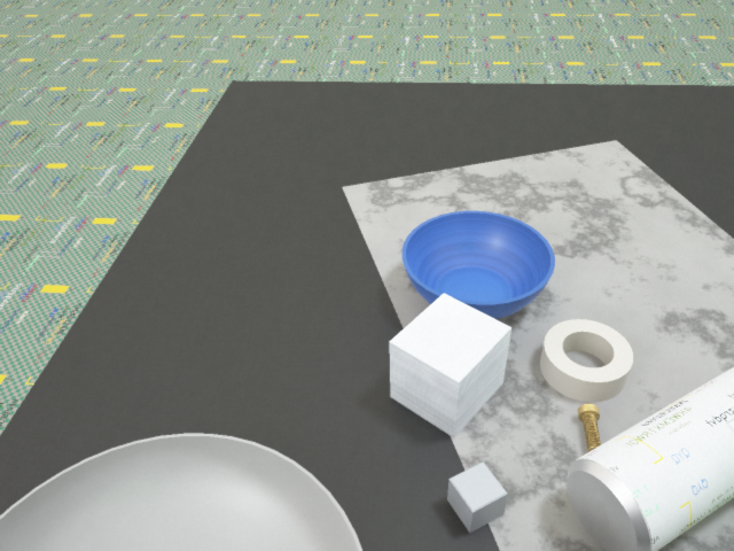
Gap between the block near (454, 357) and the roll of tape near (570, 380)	1.1 inches
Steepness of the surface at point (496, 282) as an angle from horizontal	1 deg
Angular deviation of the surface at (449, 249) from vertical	38 deg
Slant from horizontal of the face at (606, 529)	90 deg
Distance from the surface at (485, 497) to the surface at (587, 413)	3.7 inches
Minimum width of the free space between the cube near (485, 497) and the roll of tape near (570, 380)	3.4 inches
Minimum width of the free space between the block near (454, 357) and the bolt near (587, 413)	1.9 inches
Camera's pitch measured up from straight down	50 deg
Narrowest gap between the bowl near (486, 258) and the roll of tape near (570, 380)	0.9 inches
